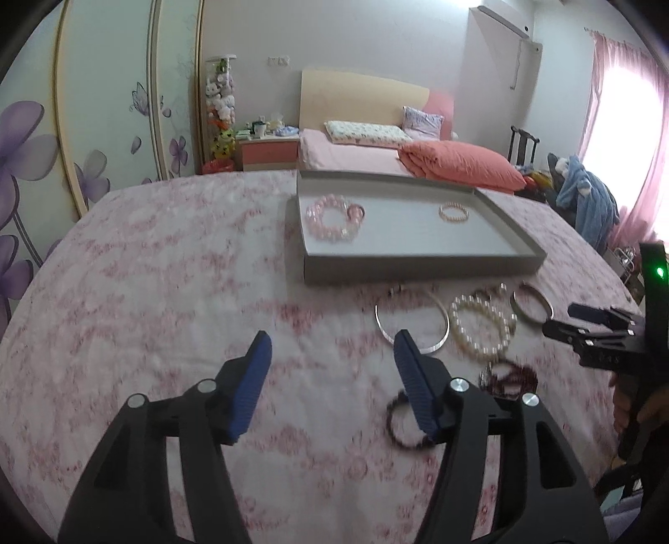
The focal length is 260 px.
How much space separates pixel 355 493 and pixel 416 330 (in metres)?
0.137

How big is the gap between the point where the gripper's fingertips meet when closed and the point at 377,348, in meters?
0.071

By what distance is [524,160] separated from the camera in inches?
78.37

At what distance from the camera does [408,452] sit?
0.129 metres

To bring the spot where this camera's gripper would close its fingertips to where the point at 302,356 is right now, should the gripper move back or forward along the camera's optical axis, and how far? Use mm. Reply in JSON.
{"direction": "forward", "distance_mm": 47}

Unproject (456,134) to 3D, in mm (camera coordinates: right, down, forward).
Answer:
(1308, -1481, 2224)

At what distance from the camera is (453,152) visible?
118.9cm

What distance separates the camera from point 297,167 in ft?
6.030

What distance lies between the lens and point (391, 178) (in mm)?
386

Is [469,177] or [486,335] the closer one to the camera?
[486,335]

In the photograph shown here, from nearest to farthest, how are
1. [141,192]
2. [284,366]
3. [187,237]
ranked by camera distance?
[284,366]
[187,237]
[141,192]

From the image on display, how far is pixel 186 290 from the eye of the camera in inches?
8.27

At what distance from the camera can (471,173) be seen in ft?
3.832

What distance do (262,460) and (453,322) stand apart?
189 mm

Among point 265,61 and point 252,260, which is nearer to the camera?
point 252,260

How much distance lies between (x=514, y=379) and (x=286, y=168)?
2032 millimetres

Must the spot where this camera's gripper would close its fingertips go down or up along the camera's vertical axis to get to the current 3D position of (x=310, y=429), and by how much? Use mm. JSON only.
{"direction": "down", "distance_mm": 62}

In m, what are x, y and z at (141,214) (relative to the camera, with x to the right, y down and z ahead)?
(-0.297, -0.091, 0.307)

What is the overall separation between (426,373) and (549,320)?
0.199m

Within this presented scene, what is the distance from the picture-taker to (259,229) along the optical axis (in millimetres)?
293

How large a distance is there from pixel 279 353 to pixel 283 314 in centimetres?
3.6

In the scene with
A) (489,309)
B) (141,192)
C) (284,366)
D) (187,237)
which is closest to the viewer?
(284,366)

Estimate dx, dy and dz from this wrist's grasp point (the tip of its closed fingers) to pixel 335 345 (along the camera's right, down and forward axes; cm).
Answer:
(0.2, 2.0, 5.7)

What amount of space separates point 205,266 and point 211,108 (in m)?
2.030

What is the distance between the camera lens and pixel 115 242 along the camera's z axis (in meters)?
0.252

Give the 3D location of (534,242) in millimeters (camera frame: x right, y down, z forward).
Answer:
(292, -45, 288)

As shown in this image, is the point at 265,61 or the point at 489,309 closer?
the point at 489,309
